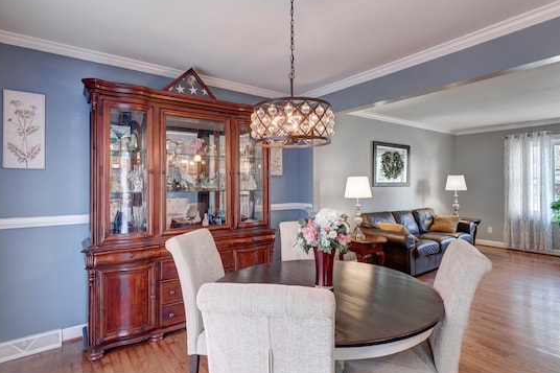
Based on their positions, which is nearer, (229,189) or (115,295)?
(115,295)

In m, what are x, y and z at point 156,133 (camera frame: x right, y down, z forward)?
(-1.06, -0.46, 2.70)

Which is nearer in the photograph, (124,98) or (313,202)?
(124,98)

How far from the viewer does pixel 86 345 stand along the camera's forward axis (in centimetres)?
260

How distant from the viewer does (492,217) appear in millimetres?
6345

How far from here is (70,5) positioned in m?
2.02

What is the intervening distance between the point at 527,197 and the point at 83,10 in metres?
7.13

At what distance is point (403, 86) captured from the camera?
9.31ft

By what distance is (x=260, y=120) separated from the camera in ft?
5.77

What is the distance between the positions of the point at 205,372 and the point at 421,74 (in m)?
2.96

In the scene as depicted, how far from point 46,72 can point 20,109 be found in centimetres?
36

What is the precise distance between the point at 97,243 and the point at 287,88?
8.31 ft

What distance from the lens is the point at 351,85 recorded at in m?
3.36

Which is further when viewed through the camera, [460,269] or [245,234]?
[245,234]

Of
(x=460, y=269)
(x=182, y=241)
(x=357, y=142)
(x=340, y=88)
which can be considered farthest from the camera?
(x=357, y=142)

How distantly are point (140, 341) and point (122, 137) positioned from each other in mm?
1670

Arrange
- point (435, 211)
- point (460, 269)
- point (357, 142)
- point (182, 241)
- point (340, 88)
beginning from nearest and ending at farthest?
point (460, 269) → point (182, 241) → point (340, 88) → point (357, 142) → point (435, 211)

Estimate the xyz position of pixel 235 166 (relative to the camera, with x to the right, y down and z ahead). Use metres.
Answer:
(-0.44, -0.20, 3.15)

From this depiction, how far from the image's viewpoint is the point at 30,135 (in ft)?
8.35

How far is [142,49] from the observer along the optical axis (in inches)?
105

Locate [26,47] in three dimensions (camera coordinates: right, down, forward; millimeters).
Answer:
(-2008, -1107, 2513)

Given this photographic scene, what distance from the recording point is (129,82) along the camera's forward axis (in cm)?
294

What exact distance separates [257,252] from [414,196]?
154 inches
